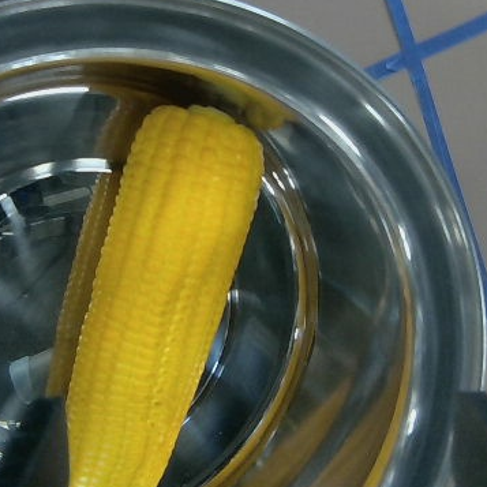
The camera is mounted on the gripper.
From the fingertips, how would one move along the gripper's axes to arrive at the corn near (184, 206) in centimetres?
1.9 centimeters left, 4.4 centimeters up and 5.8 centimeters forward.

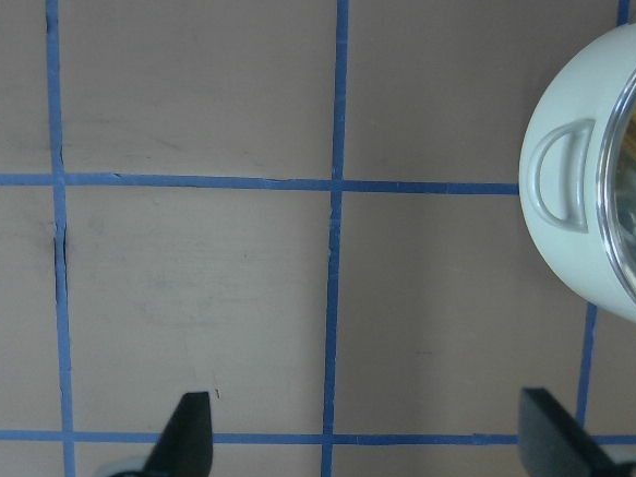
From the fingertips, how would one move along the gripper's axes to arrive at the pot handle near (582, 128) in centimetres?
15.6 centimeters right, 9.9 centimeters up and 17.5 centimeters forward.

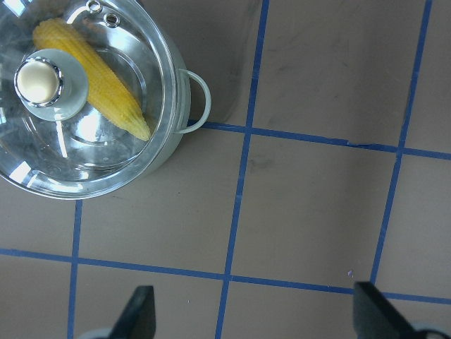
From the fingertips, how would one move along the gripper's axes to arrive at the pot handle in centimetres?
5.2 centimeters left, 14.5 centimeters up and 21.8 centimeters forward.

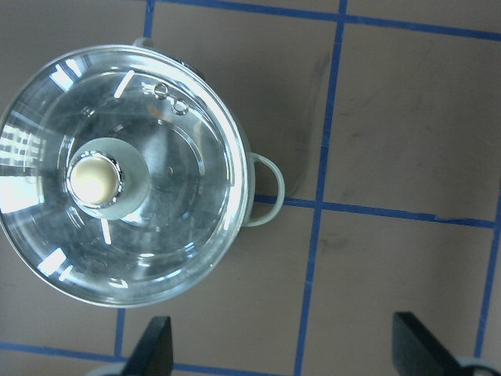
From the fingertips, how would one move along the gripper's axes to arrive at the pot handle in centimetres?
0.3 centimeters left, 6.7 centimeters up and 21.6 centimeters forward.

